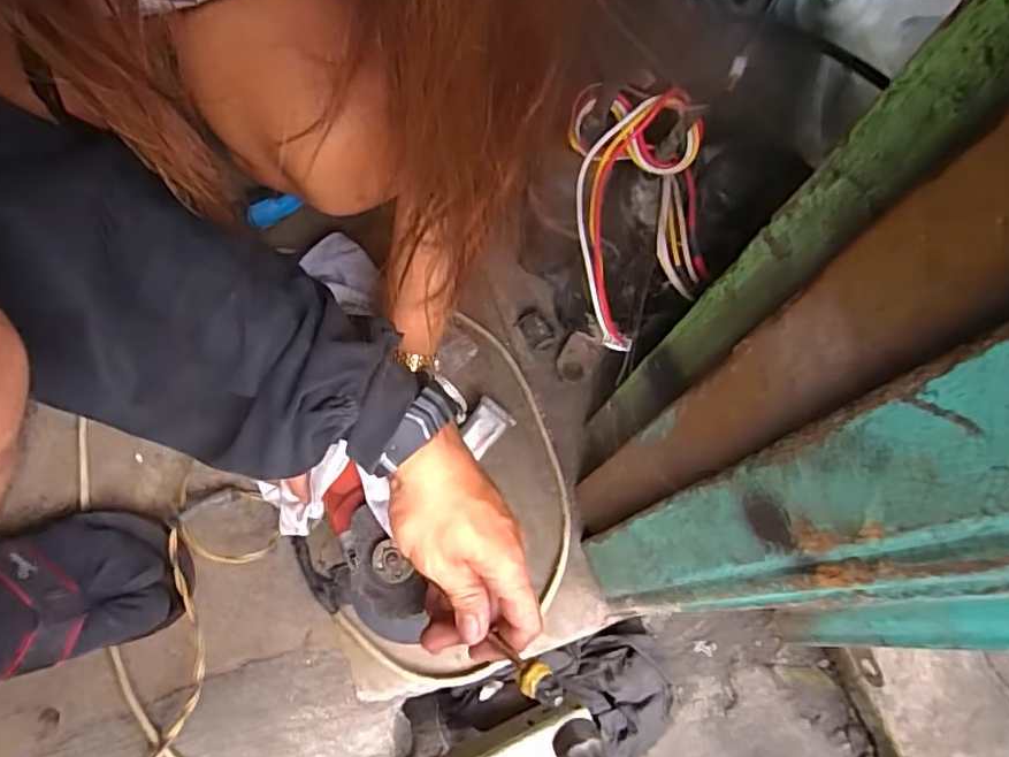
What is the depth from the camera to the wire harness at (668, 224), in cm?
42.2
